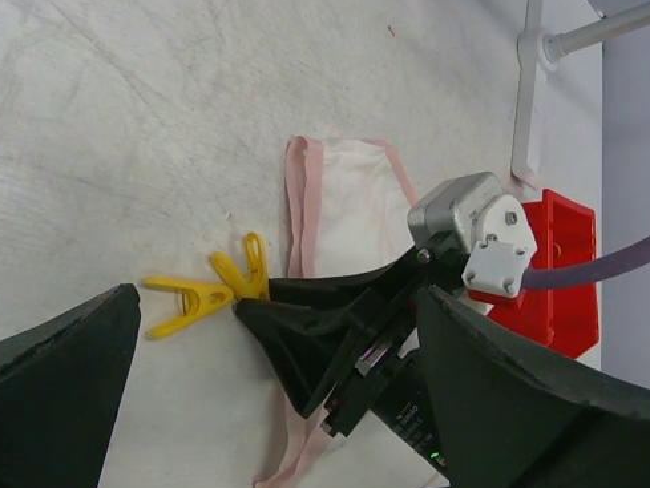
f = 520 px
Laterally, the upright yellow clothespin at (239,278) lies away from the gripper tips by 1.3 in to the left.
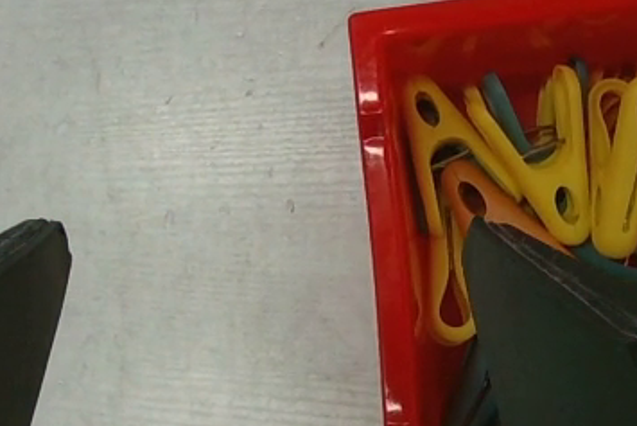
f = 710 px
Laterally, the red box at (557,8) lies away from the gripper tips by 3.4 in to the right.
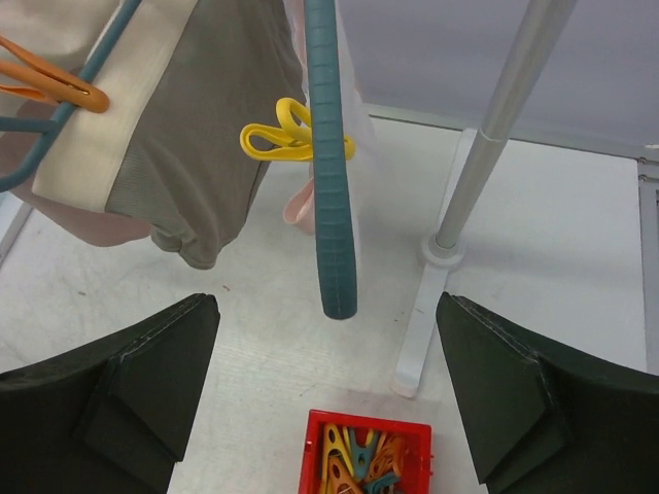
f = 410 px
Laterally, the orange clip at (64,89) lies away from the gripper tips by 5.1 in to the left.
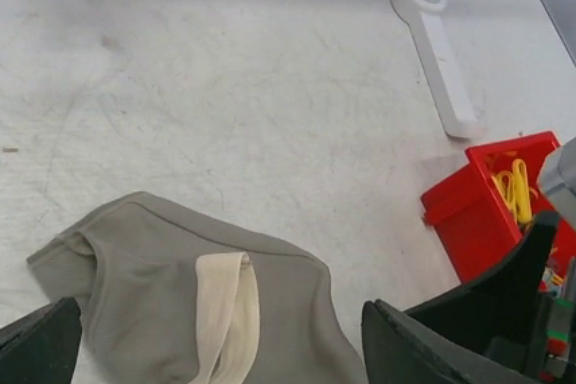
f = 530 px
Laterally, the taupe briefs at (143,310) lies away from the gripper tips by 2.3 in to the left.
